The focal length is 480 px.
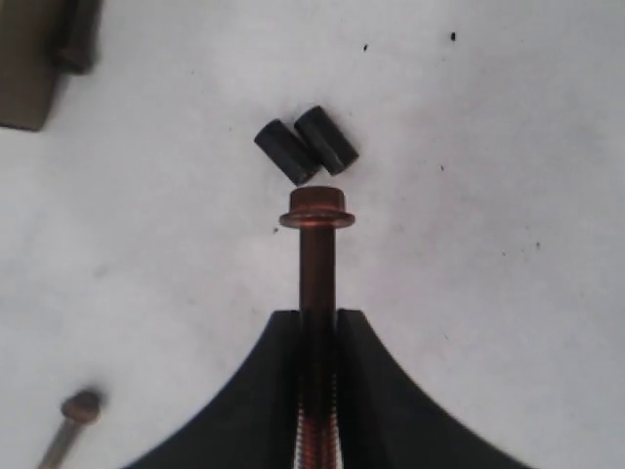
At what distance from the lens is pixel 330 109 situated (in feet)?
0.922

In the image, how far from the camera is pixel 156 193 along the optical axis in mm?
295

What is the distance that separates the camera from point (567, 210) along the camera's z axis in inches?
10.37

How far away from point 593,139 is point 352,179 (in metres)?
0.131

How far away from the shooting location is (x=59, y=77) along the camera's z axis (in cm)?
30.5

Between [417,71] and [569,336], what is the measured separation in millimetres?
168

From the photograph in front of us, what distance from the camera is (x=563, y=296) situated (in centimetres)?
26.4

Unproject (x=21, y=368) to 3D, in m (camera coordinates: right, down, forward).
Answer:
(-0.183, 0.098, 0.306)

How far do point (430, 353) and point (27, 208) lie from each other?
0.260 meters

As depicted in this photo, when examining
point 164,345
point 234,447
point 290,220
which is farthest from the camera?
point 164,345

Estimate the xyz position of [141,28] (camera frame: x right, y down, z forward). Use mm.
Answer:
(-105, -113, 297)

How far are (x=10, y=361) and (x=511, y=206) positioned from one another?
1.043 feet

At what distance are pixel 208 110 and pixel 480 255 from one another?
0.179 metres

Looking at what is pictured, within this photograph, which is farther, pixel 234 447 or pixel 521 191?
pixel 521 191

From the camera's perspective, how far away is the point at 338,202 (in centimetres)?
11.5

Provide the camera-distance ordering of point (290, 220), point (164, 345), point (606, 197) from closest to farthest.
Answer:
point (290, 220) → point (606, 197) → point (164, 345)

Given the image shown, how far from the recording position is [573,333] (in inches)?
10.35

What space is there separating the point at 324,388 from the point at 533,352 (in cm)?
20.2

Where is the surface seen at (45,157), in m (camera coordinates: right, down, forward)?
(-0.167, -0.035, 0.305)

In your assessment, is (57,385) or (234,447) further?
(57,385)

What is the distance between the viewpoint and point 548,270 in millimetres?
265

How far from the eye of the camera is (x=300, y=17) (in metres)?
0.284

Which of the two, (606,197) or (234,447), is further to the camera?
(606,197)
